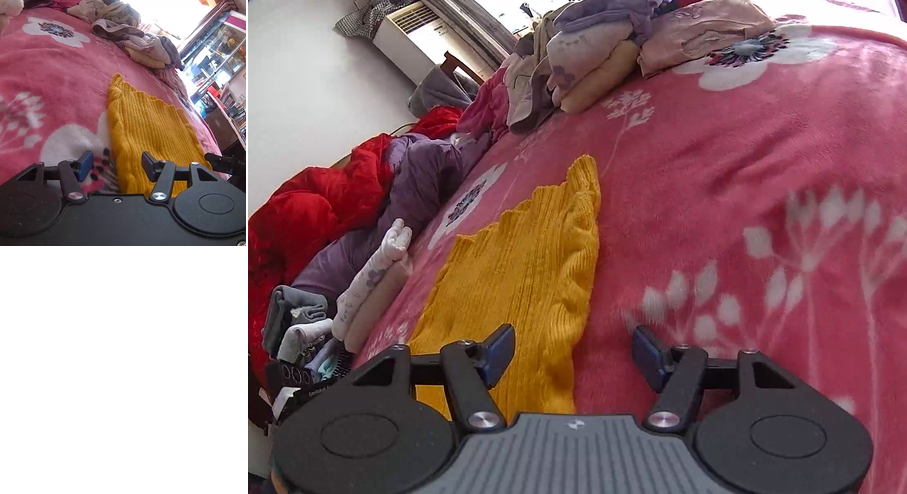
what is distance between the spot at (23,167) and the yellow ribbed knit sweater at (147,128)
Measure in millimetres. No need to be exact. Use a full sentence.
Measured point to point, the spot at (23,167) and the yellow ribbed knit sweater at (147,128) are 188 millimetres apart.
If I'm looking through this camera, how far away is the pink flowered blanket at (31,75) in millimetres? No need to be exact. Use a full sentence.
The pink flowered blanket at (31,75) has a depth from the camera of 155 millimetres.
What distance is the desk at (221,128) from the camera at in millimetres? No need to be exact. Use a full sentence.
From the viewpoint of this photo, the desk at (221,128) is 1035 millimetres away.
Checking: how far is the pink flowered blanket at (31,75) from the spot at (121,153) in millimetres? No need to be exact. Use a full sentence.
The segment joining the pink flowered blanket at (31,75) and the spot at (121,153) has a length of 156 millimetres.
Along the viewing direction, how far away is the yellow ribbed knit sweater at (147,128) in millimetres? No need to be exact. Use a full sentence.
The picture puts the yellow ribbed knit sweater at (147,128) at a depth of 231 millimetres.
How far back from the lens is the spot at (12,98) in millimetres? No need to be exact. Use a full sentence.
The estimated depth of the spot at (12,98) from the camera is 119 millimetres.
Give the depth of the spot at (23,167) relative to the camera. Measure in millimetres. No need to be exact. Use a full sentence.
From where the picture was taken, the spot at (23,167) is about 94 millimetres away.
